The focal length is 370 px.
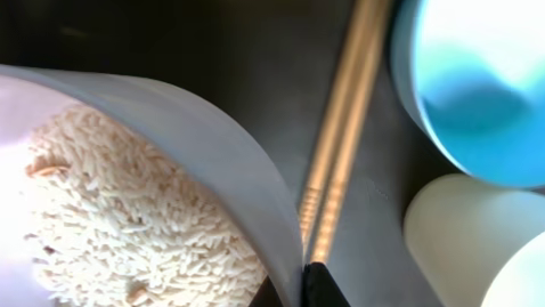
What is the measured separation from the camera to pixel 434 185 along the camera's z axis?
0.196m

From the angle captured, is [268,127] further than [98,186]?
Yes

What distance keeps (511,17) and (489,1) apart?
0.016m

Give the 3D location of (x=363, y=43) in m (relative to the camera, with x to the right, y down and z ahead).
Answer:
(0.045, -0.054, 0.181)

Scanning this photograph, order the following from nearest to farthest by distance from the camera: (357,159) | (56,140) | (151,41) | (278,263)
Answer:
(278,263)
(56,140)
(151,41)
(357,159)

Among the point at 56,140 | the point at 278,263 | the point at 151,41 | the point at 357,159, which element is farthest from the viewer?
the point at 357,159

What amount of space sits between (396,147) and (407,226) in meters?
0.045

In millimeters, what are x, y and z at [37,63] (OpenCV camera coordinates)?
(-103, -40, 168)

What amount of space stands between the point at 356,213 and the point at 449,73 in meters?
0.090

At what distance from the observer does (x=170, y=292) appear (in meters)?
0.141

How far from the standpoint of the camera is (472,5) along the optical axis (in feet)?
0.584

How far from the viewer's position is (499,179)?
0.503ft

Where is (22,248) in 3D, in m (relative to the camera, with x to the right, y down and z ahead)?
(-0.089, 0.034, 0.137)

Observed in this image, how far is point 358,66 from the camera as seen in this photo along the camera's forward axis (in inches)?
7.23

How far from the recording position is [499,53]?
188 mm

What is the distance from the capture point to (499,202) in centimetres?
14.8

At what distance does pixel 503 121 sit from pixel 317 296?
172mm

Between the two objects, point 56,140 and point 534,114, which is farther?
point 534,114

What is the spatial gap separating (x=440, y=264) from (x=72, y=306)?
0.492 feet

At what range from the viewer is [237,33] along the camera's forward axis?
0.175 meters

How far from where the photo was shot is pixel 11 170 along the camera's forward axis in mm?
130
